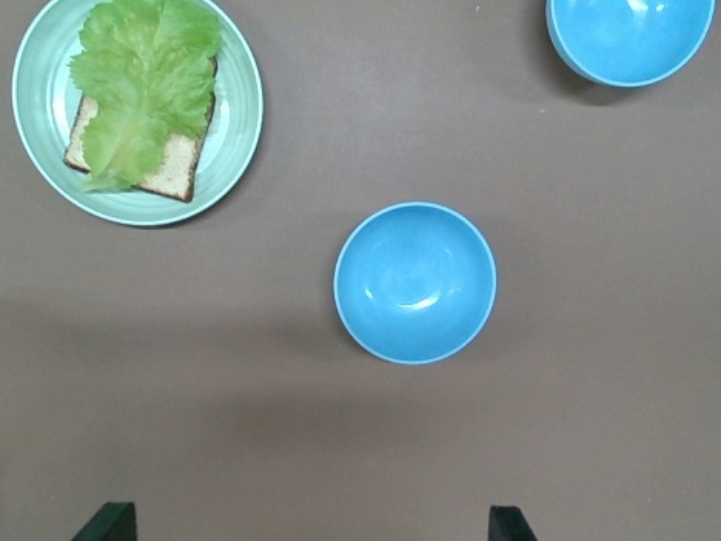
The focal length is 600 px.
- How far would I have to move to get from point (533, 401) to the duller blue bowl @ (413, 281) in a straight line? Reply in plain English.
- ~169 mm
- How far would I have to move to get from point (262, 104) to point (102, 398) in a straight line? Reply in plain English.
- ~300 mm
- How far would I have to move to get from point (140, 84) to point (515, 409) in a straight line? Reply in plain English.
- ~437 mm
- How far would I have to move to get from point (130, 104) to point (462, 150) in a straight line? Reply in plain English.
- ~281 mm
